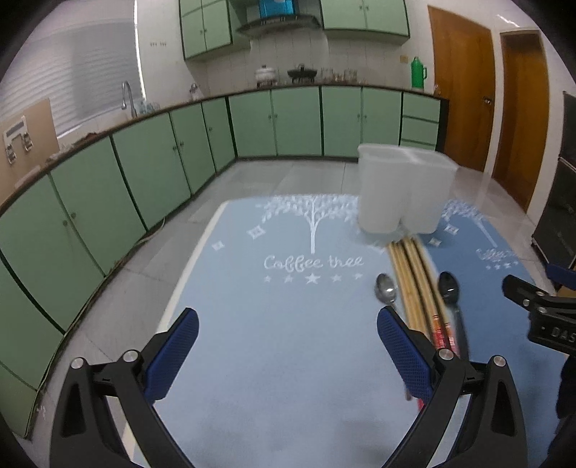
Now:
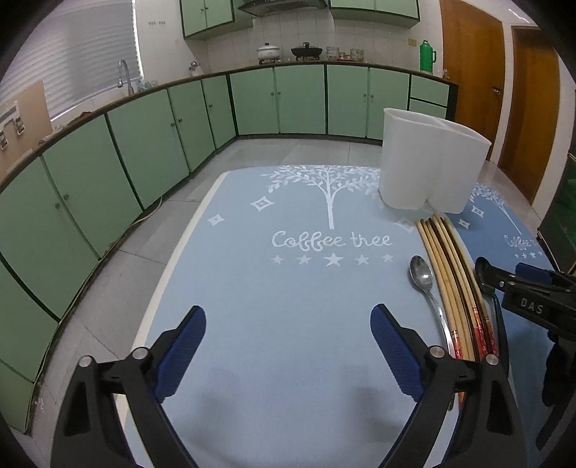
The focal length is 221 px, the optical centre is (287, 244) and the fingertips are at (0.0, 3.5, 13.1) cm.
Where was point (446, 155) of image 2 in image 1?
[414, 184]
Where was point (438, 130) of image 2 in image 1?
[406, 164]
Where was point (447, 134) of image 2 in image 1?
[415, 167]
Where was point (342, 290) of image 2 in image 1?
[318, 302]
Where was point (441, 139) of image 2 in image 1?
[410, 171]
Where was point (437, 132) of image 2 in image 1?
[405, 166]
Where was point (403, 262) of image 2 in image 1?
[371, 279]
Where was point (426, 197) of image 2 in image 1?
[398, 221]
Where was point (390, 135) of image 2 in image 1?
[364, 170]
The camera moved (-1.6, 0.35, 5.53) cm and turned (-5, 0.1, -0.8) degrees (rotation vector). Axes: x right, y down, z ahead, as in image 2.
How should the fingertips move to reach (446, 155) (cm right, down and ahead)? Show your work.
In image 1: (414, 184)
Lens distortion: too large to triangulate
Depth by eye ~ 20.1 cm
Right of the camera ~ 19.2 cm
Down from the camera ~ -10.8 cm
From the fingertips = (right, down, depth) - fingertips = (19.2, -10.8, 20.1) - (0.0, 3.5, 13.1) = (19.2, -14.3, 7.0) cm
Between the fingers? no
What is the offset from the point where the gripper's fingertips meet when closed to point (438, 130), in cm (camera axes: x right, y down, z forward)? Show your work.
In image 1: (406, 164)
Lens distortion: too large to triangulate
Depth by eye ~ 17.7 cm
Right of the camera ~ 16.6 cm
Down from the camera ~ -12.6 cm
From the fingertips = (right, down, depth) - fingertips = (16.6, -12.6, 17.7) - (0.0, 3.5, 13.1) = (16.6, -16.1, 4.6) cm
Between the fingers? no
